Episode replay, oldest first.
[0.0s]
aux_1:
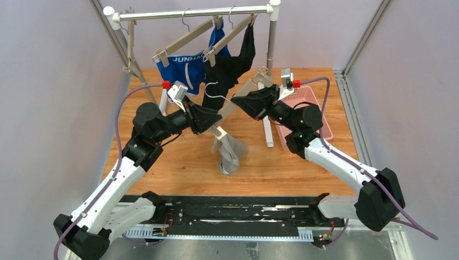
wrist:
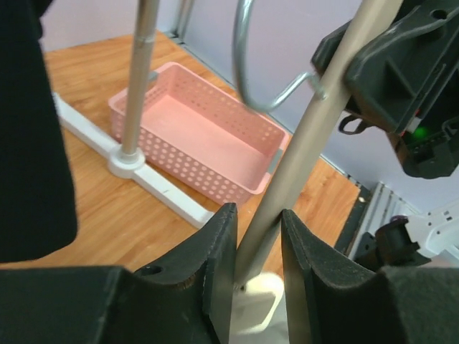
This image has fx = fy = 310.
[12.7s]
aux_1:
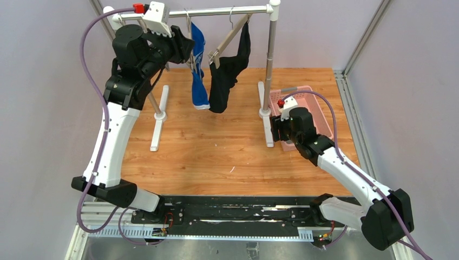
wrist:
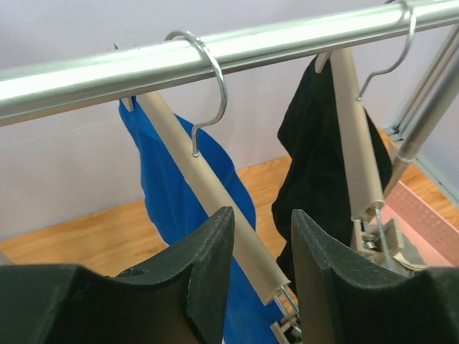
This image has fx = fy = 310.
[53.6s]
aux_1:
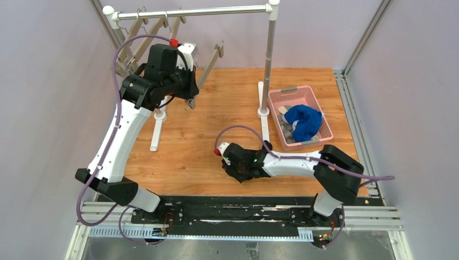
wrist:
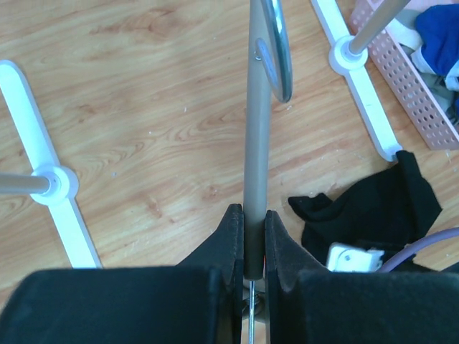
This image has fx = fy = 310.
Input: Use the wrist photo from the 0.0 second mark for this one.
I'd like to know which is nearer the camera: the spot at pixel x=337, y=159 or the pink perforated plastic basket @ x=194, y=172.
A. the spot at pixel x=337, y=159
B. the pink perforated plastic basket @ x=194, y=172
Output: B
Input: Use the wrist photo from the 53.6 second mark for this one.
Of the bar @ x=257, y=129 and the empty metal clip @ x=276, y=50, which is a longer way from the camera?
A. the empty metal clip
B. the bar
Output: B
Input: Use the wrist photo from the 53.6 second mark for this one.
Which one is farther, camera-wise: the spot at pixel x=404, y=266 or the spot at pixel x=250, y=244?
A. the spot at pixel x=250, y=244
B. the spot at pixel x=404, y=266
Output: B
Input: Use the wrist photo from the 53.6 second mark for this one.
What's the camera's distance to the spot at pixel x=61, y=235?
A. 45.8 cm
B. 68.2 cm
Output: A
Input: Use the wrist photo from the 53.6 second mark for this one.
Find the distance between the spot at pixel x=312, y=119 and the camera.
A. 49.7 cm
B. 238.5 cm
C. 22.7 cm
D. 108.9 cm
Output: A
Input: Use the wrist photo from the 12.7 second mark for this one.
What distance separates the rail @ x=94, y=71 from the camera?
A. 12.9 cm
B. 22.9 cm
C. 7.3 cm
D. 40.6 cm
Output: A
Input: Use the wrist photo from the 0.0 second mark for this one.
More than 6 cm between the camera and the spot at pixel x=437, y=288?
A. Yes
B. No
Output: B
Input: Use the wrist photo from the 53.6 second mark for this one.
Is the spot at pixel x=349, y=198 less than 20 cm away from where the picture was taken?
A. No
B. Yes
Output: A
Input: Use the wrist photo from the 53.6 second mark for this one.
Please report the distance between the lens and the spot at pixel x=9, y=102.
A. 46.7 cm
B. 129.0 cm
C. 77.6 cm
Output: A
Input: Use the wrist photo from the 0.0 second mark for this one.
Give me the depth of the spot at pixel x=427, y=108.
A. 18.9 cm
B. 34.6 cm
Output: A
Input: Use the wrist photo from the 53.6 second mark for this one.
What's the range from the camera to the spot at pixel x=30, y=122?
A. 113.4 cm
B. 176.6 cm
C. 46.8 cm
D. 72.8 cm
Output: C
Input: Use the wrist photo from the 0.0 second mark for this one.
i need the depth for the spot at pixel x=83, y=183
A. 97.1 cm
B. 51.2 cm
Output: B
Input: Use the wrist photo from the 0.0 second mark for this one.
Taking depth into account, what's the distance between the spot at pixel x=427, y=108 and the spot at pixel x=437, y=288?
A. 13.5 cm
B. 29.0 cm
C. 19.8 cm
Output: C
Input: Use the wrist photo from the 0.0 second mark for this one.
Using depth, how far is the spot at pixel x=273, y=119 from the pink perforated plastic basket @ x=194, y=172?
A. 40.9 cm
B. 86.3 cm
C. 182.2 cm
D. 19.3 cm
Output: A
